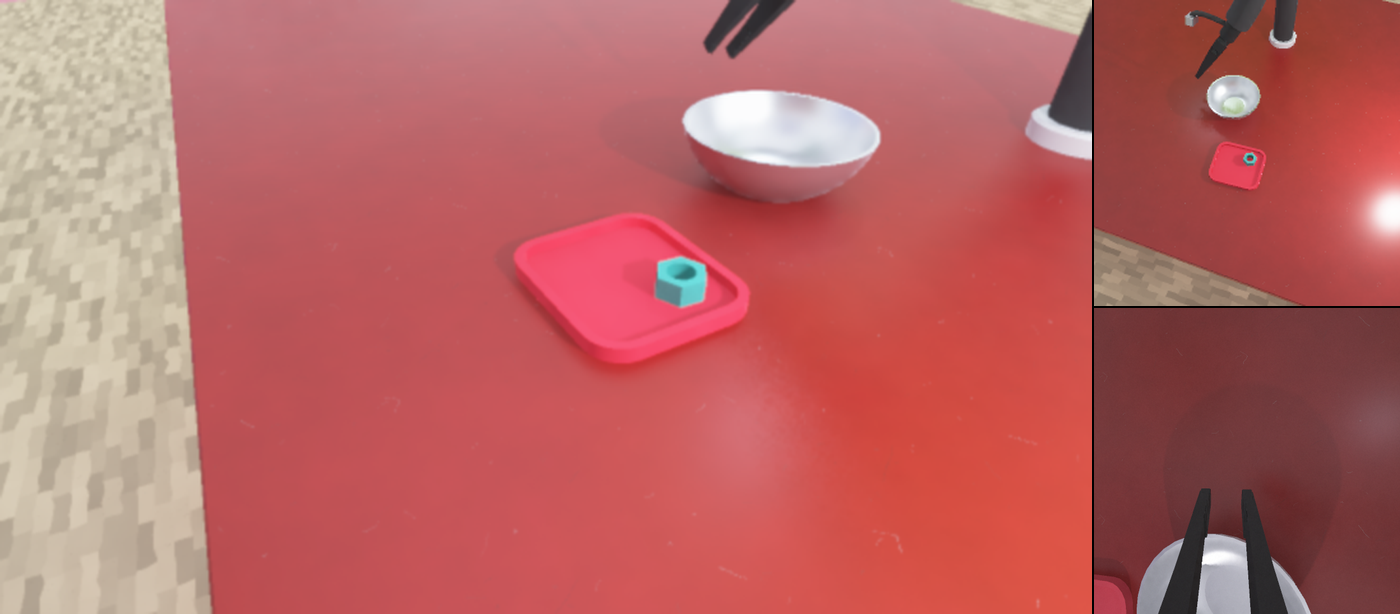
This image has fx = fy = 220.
Input: How much distance separates the camera from the bowl at (1215, 579)? I need it in cm. Answer in JSON.
Output: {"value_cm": 22.7}
Input: For this photo, is the surface at (1350, 613) or the surface at (1100, 393) closer to the camera? Answer in JSON.
Output: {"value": "surface at (1350, 613)"}
Input: How far from the camera would you say the surface at (1102, 518) is? I need it in cm. Answer in JSON.
Output: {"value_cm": 26.6}
Input: Camera-to-surface at (1274, 490) range? I need it in cm. Answer in JSON.
Output: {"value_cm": 21.9}
Input: Depth reading at the surface at (1275, 542)? I need it in cm. Answer in JSON.
Output: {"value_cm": 21.8}
